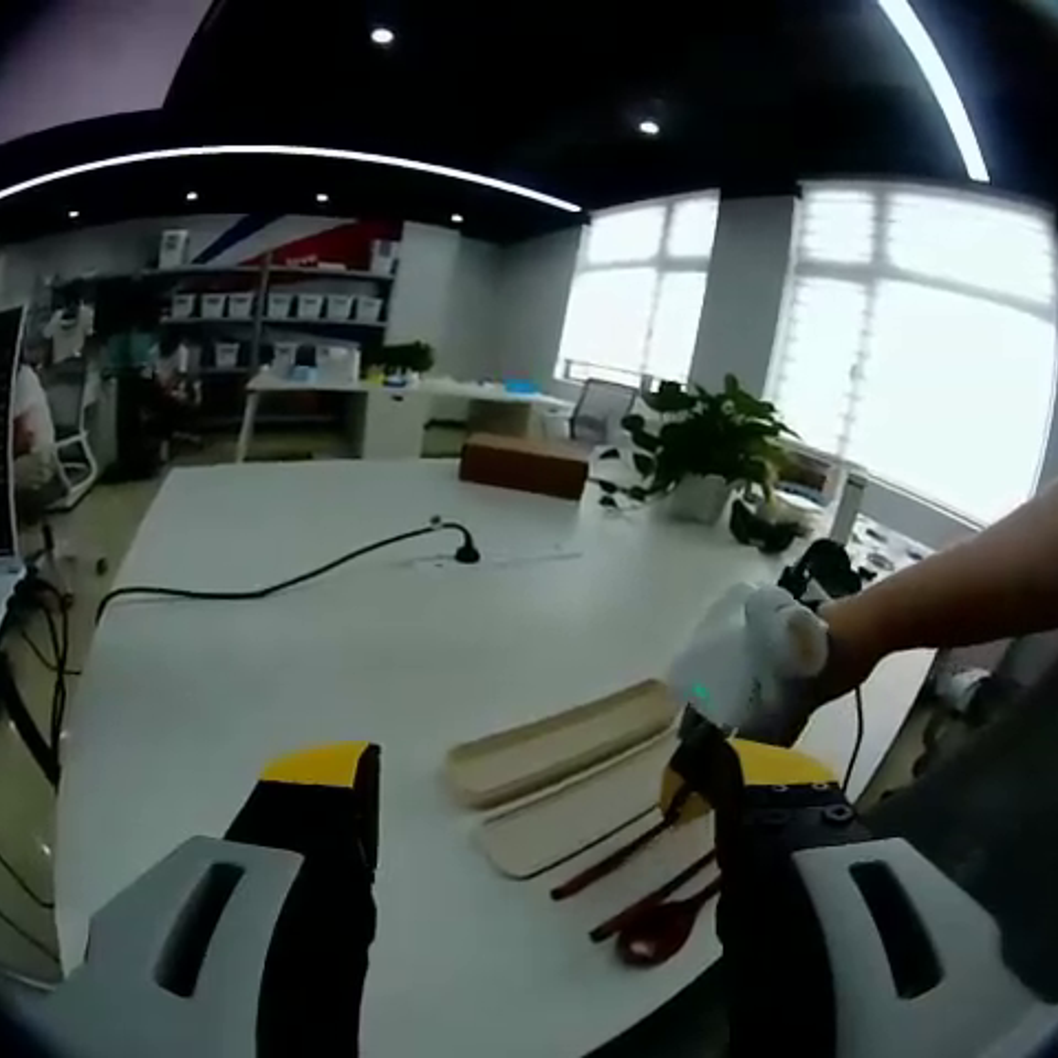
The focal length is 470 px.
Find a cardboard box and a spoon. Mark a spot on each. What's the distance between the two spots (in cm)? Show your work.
Cardboard box: at (525, 463), depth ≈ 106.7 cm
Spoon: at (662, 926), depth ≈ 21.5 cm
Gap in the image plane ≈ 43.7 cm
Depth gap = 106.7 - 21.5 = 85.2 cm
Total distance = √(gap in the image plane² + depth gap²) = √(43.7² + 85.2²) = 95.8 cm
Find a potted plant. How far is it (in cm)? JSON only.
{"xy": [710, 446], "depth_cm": 104.7}
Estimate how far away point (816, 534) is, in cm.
124.5
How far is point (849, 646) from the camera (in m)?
0.231
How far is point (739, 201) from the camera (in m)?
2.529
